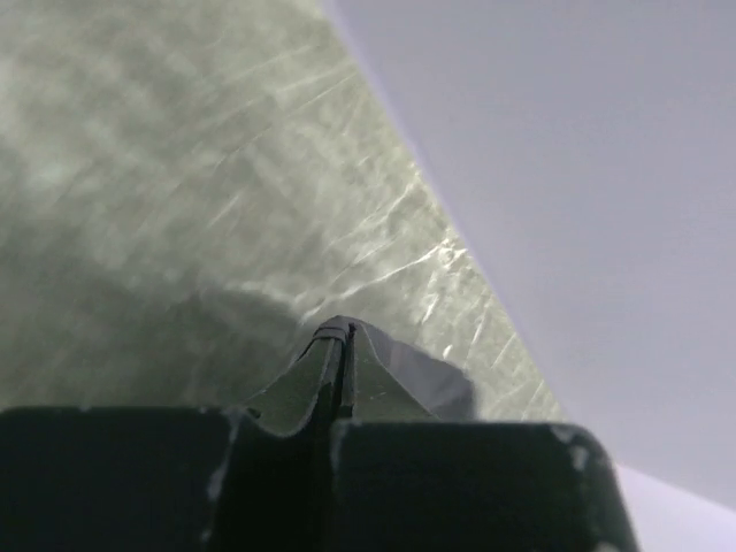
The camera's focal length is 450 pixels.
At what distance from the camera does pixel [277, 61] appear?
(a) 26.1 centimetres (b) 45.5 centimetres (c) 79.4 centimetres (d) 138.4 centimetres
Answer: a
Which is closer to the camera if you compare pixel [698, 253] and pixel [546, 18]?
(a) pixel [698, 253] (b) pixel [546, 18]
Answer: b
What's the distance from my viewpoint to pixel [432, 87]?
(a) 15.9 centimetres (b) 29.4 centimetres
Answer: b
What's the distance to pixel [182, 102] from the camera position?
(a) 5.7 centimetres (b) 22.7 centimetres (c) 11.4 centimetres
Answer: b
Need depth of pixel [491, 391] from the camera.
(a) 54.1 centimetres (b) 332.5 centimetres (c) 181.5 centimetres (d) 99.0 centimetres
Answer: a
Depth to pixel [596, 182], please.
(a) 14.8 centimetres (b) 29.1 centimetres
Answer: b
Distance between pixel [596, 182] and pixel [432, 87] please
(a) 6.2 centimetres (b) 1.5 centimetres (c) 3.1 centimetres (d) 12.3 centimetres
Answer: d
